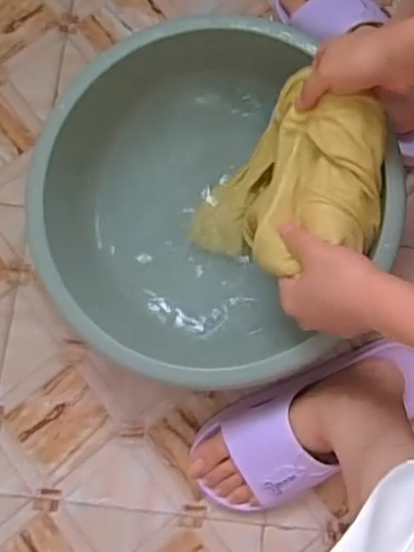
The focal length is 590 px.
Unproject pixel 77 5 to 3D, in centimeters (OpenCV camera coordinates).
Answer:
(-15.4, -32.9, 69.7)

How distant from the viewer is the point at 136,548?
667 mm

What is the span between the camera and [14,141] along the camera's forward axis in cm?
70.0

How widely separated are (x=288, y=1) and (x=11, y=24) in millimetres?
334

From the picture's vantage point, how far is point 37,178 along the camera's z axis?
574 millimetres

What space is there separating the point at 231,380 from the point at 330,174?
0.20 meters

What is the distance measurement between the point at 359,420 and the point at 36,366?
1.158 ft

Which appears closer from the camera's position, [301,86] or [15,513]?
[301,86]

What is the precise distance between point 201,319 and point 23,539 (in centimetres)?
28.6

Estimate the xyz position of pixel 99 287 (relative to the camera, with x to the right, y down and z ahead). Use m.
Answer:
(-0.104, 0.006, 0.630)

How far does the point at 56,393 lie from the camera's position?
0.68 metres

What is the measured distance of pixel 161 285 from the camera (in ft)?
2.07

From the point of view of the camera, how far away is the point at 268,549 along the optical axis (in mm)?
647

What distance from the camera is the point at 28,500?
0.68 meters

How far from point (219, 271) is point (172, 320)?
0.220 ft

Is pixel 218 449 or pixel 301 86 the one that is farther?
pixel 218 449

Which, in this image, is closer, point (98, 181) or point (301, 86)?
point (301, 86)

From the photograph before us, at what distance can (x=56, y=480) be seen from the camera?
676 mm

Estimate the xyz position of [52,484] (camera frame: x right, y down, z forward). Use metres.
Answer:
(-0.150, 0.205, 0.678)

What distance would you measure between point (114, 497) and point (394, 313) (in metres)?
0.40

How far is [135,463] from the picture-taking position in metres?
0.67
